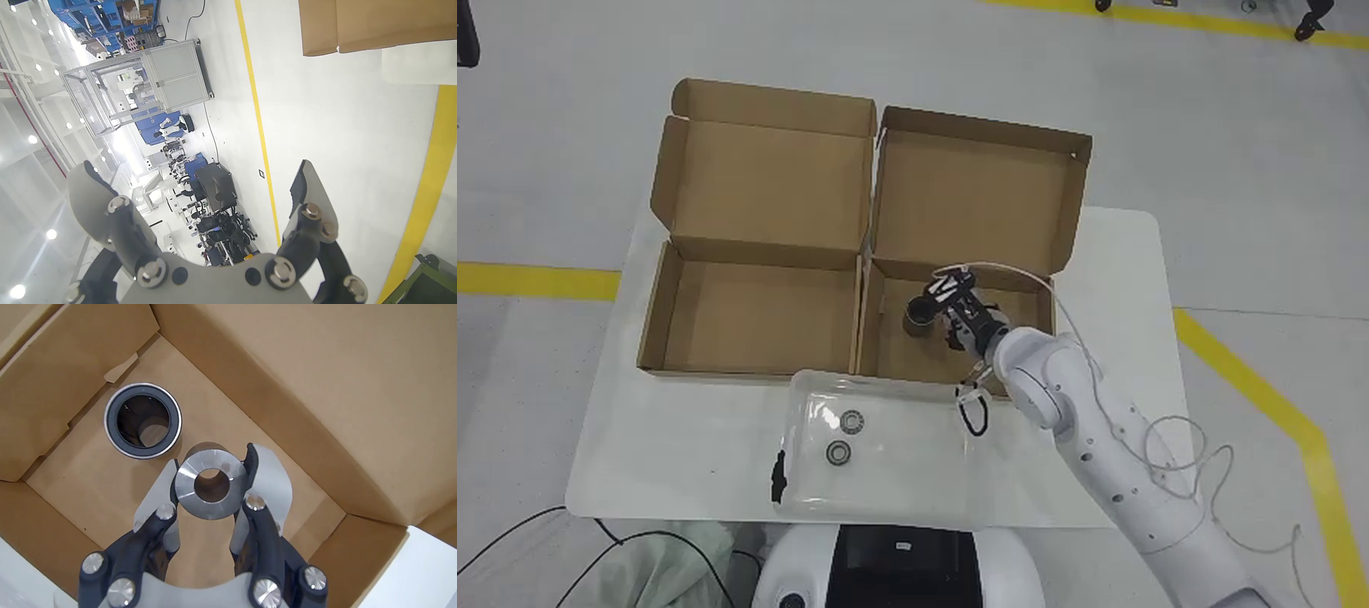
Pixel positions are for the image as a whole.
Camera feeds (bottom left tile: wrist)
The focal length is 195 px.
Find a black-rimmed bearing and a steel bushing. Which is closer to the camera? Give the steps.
Black-rimmed bearing: at (111, 422), depth ≈ 12.8 cm
Steel bushing: at (187, 480), depth ≈ 10.5 cm
Comparison: 10.5 < 12.8
Closer to the camera: steel bushing
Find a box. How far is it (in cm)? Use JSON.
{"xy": [274, 356], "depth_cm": 13.1}
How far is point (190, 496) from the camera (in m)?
0.105
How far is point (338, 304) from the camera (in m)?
0.108
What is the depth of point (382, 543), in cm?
16.1
